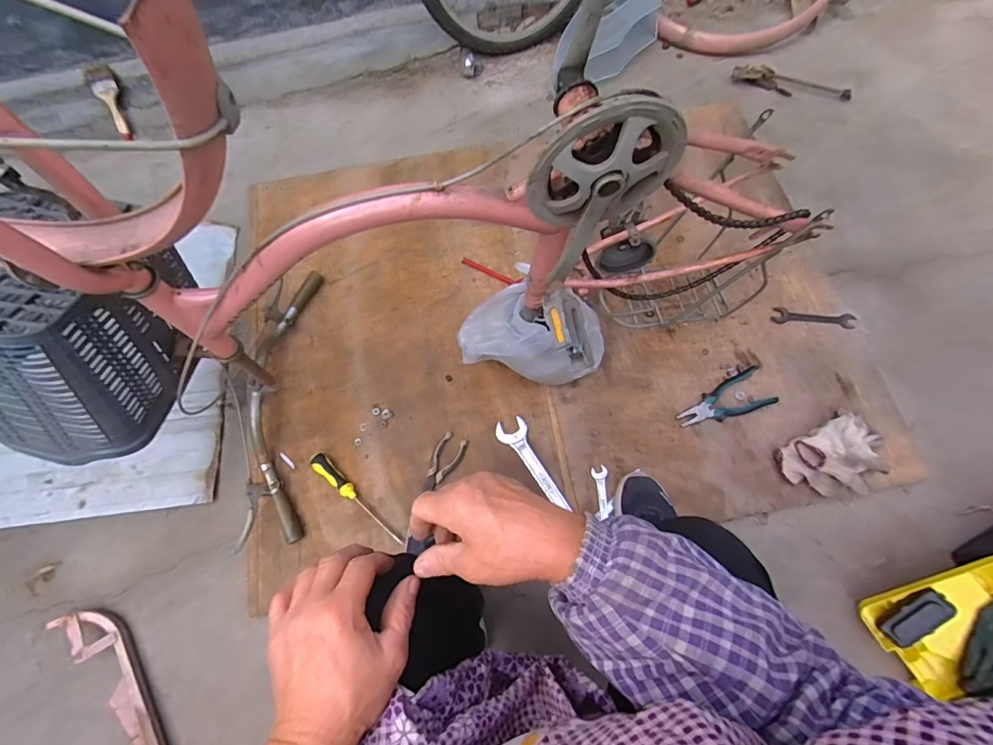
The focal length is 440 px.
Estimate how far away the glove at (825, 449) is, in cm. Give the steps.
Edges: (778, 466), (888, 466)
True size parallel to the image plane ≈ 20.6 cm
Size in the image = 888 - 778 = 110 px
Depth = focal length × true size / size in the image = 440 × 20.6 / 110 = 82.4 cm
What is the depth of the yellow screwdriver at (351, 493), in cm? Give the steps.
Edges: (313, 456), (403, 546)
True size parallel to the image plane ≈ 24.5 cm
Size in the image = √((403 - 313)² + (546 - 456)²) = 127 px
Depth = focal length × true size / size in the image = 440 × 24.5 / 127 = 84.9 cm
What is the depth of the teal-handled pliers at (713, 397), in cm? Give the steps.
Edges: (676, 418), (778, 397)
True size parallel to the image plane ≈ 20.9 cm
Size in the image = √((778 - 676)² + (418 - 397)²) = 104 px
Depth = focal length × true size / size in the image = 440 × 20.9 / 104 = 88.4 cm
